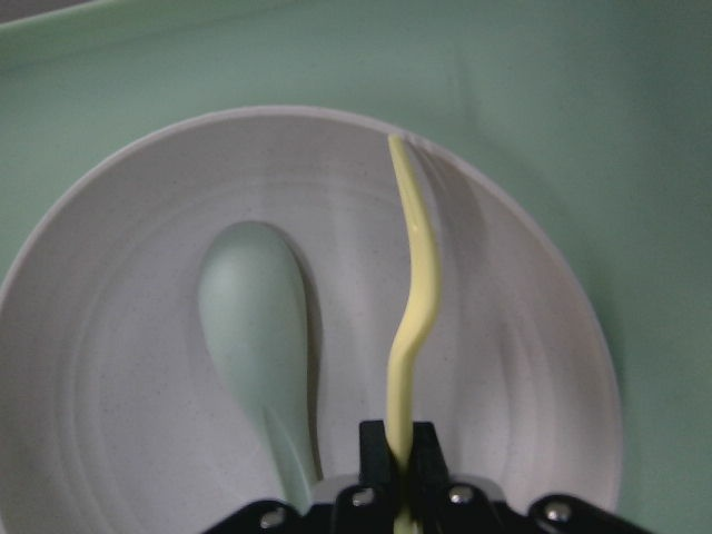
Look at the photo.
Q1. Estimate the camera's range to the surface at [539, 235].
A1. 5.6 in

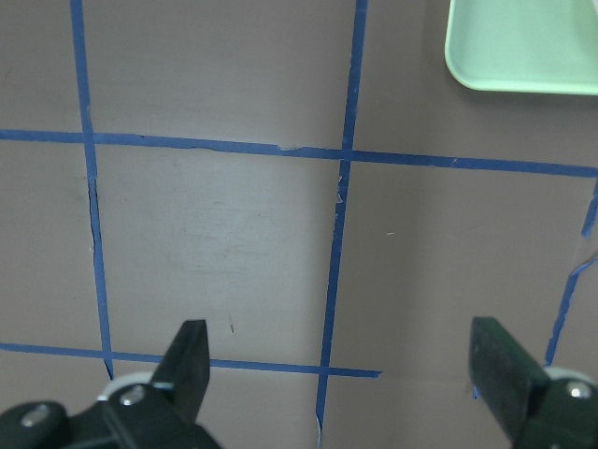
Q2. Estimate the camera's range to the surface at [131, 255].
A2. 17.2 in

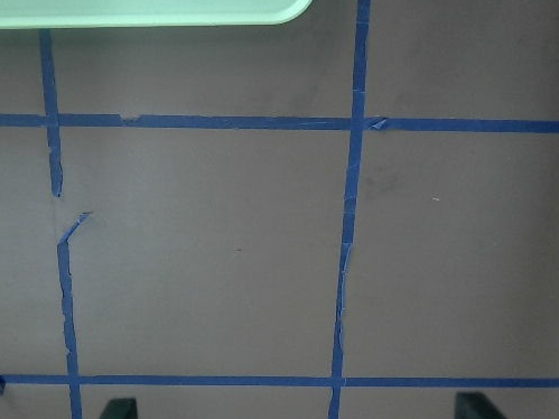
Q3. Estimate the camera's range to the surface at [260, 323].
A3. 18.3 in

